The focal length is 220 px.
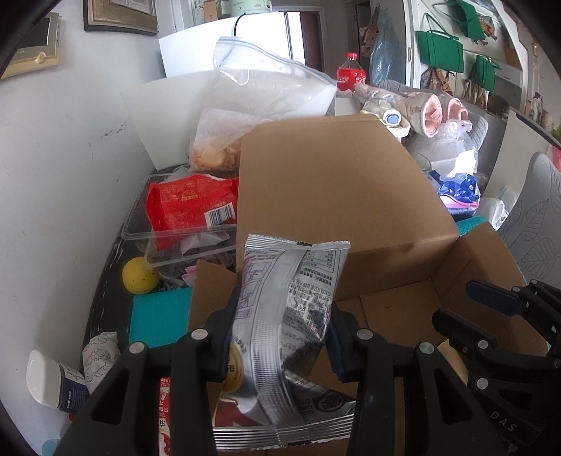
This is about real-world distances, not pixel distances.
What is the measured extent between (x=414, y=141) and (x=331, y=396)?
1.577 ft

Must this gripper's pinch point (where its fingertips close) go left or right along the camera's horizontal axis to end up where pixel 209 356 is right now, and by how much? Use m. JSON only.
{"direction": "left", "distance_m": 0.026}

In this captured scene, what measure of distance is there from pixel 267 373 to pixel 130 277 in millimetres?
268

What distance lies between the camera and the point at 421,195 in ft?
0.65

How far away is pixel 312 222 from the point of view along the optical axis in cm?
19.1

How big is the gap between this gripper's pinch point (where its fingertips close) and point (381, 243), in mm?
102

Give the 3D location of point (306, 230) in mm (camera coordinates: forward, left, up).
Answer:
(187, -23, 6)

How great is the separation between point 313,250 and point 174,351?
0.08 m

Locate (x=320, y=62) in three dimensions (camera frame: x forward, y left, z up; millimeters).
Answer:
(2585, -663, 2826)

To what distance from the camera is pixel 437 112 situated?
11.08 inches

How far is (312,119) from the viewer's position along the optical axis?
0.999ft

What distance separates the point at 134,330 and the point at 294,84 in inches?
16.31

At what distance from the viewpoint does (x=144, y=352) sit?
0.06 m

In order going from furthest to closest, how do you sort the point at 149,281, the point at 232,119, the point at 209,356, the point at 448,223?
the point at 232,119
the point at 149,281
the point at 448,223
the point at 209,356

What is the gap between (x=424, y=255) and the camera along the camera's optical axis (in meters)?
0.18

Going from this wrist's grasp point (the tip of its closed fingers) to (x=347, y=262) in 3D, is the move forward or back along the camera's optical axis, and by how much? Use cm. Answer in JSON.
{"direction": "forward", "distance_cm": 4.6}

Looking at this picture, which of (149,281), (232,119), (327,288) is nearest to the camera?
(327,288)

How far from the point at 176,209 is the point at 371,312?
272 millimetres

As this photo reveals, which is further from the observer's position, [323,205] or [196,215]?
[196,215]

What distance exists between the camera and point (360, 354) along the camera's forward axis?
6.9cm

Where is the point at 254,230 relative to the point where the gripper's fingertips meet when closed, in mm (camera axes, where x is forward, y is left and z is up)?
(61, 22, 41)

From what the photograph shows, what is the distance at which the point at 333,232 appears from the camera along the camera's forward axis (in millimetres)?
184

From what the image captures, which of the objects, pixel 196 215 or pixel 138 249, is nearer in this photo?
pixel 196 215

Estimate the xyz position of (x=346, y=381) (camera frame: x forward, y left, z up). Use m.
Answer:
(0.063, -0.024, -0.052)

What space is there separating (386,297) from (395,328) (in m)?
0.04

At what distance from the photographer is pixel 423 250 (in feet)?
0.58

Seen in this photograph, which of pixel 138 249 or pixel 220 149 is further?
pixel 138 249
